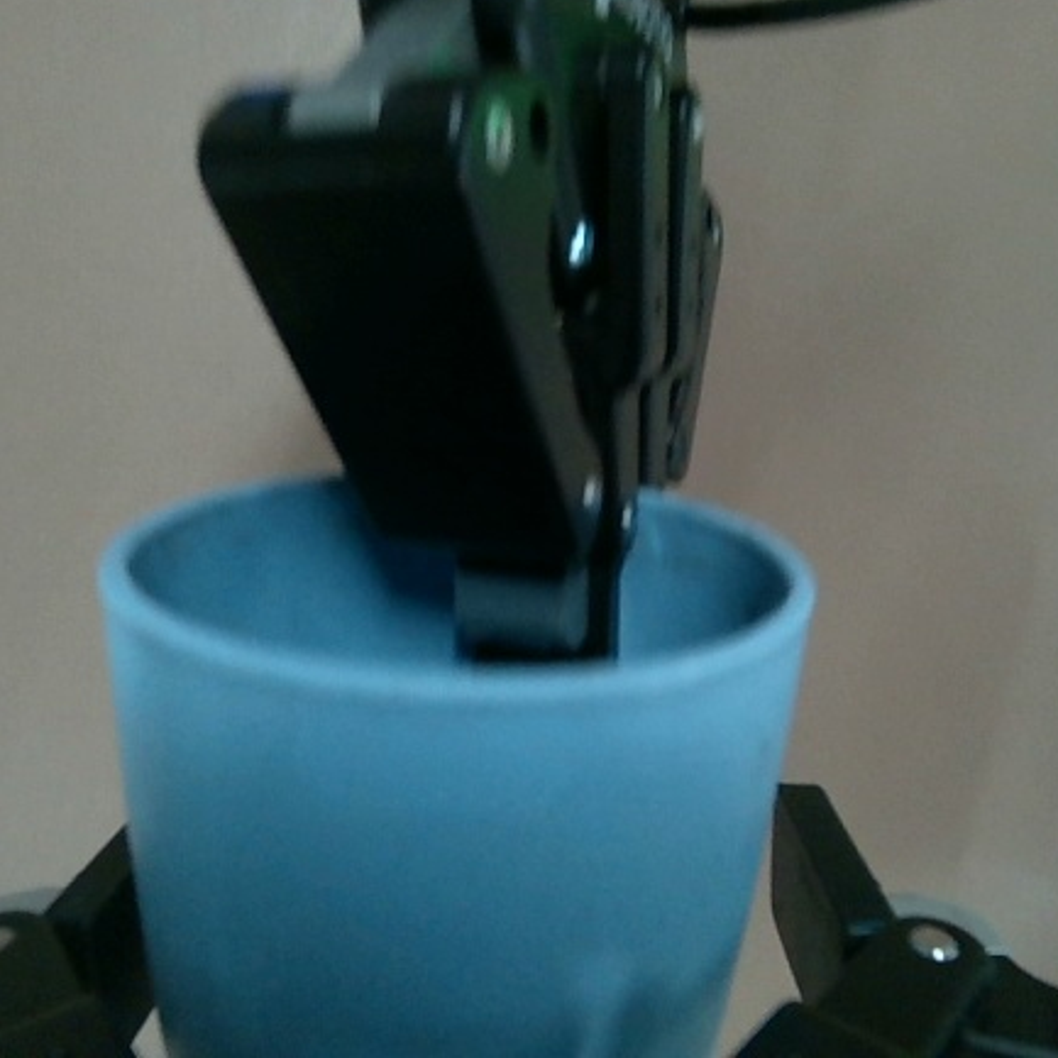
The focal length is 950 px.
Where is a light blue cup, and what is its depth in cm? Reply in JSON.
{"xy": [406, 849], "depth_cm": 9.3}
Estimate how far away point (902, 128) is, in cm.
48.1
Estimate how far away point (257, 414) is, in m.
0.436
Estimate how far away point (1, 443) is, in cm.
41.4
